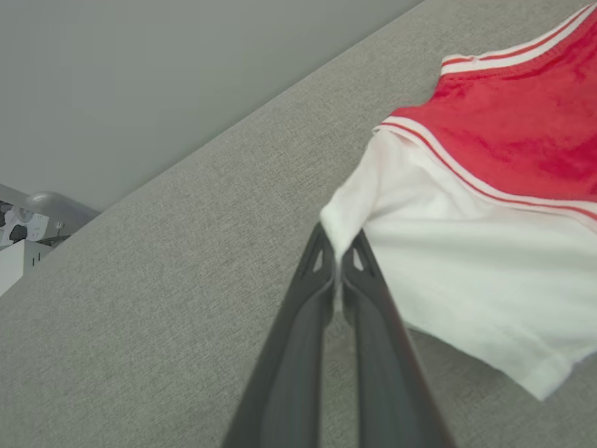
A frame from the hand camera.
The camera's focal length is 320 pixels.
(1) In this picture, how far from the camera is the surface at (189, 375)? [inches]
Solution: Approx. 8 inches
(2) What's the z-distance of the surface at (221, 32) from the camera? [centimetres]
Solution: Approx. 40 centimetres
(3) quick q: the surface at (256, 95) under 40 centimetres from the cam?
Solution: No
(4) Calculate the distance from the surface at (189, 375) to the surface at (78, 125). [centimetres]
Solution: Approx. 38 centimetres
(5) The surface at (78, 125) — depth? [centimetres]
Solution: Approx. 42 centimetres
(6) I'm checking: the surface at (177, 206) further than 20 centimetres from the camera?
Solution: Yes
